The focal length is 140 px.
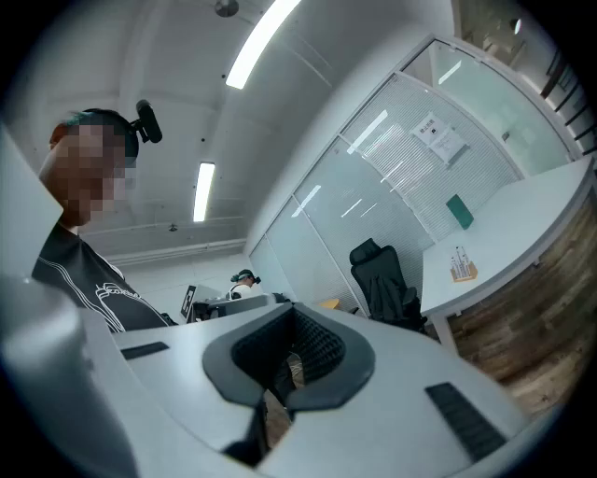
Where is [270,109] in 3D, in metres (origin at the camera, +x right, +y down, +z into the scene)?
(-0.446, -2.229, 1.966)

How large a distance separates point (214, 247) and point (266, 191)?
72.78 inches

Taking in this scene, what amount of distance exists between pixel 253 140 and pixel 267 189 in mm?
1002

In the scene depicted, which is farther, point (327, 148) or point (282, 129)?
point (282, 129)

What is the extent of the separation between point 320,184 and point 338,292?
1547 millimetres

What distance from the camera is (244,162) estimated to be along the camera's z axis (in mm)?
2682

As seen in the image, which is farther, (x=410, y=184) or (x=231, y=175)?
(x=231, y=175)

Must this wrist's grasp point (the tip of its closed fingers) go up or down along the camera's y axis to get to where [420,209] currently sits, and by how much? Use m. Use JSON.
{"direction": "up", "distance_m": 0.306}

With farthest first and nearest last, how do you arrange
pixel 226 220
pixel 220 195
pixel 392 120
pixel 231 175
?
pixel 226 220 > pixel 220 195 > pixel 231 175 > pixel 392 120

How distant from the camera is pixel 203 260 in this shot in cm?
317.5

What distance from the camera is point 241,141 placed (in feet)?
7.403

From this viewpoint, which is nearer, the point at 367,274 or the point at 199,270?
the point at 367,274

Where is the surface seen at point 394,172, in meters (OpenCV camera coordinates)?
(1.001, -0.654, 1.198)

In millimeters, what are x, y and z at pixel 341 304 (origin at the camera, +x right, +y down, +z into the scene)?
(649, 981, 1836)

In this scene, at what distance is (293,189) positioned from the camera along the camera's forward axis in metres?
2.220

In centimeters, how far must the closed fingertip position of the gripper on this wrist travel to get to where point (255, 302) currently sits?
6.3

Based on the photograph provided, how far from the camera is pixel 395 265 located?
1.082 m

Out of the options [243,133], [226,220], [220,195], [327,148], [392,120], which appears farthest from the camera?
[226,220]

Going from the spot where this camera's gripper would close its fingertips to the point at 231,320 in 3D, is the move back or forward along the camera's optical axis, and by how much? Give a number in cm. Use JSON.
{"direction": "back", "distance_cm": 2.9}

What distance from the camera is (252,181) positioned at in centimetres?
313.0

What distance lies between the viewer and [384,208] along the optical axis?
1.336 meters

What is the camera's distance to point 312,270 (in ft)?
7.081

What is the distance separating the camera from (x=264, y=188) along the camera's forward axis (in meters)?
2.798

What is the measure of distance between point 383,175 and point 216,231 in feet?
12.927

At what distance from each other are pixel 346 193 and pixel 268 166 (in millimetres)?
1784

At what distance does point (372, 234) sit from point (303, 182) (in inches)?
49.89

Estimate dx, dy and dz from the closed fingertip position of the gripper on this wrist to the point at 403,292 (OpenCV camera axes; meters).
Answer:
(0.894, 0.416, 0.847)
